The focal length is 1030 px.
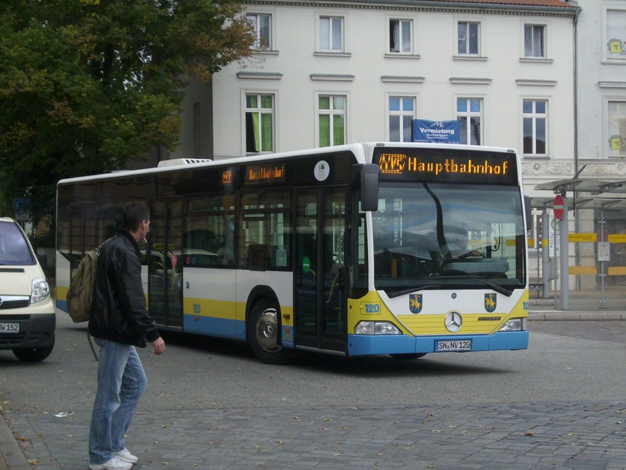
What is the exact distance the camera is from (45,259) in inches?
1585

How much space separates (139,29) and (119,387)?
27559 mm

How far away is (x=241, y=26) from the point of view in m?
34.9

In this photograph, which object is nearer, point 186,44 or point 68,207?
point 68,207

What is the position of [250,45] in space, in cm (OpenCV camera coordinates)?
(-213, -651, 3541)

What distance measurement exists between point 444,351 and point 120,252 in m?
6.48

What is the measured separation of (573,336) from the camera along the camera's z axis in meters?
19.2

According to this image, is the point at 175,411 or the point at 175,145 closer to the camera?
the point at 175,411

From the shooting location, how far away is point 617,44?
40281 millimetres

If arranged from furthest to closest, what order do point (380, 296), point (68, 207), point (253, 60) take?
point (253, 60), point (68, 207), point (380, 296)

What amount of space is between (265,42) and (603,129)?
13631 mm

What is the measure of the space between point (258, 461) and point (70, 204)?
13483mm

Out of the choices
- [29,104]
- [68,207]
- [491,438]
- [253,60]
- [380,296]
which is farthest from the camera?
[253,60]

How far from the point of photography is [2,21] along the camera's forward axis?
31859mm

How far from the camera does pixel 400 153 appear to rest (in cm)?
1253

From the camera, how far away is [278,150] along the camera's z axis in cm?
3806

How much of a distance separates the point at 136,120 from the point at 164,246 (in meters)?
16.4

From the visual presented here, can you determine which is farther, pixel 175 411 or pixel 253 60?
pixel 253 60

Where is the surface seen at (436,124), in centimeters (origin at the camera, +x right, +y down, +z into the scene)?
(373, -332, 3100)

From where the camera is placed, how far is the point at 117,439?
695cm

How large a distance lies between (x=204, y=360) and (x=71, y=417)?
5351mm

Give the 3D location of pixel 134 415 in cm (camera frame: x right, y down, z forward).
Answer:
(-163, 165, 941)

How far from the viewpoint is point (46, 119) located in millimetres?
32094
